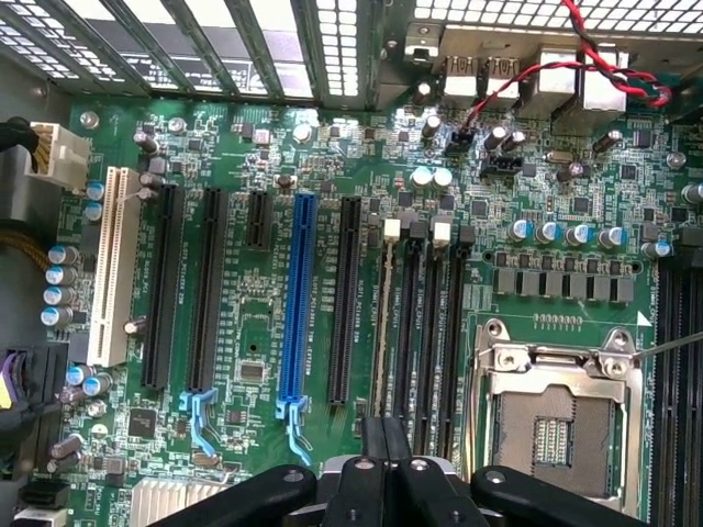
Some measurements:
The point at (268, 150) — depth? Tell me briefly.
The depth of the point at (268, 150) is 20.0 centimetres.
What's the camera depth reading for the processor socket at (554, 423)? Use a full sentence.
The distance from the camera to the processor socket at (554, 423) is 18.9 centimetres.
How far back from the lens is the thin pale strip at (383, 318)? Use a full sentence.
The distance from the camera to the thin pale strip at (383, 318) comes out to 19.3 centimetres.
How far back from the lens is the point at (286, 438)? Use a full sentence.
Relative to the camera, the point at (286, 438) sits at a depth of 19.2 centimetres.
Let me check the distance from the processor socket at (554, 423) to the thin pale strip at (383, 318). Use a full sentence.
The segment joining the processor socket at (554, 423) and the thin pale strip at (383, 318) has a length of 8.8 centimetres.
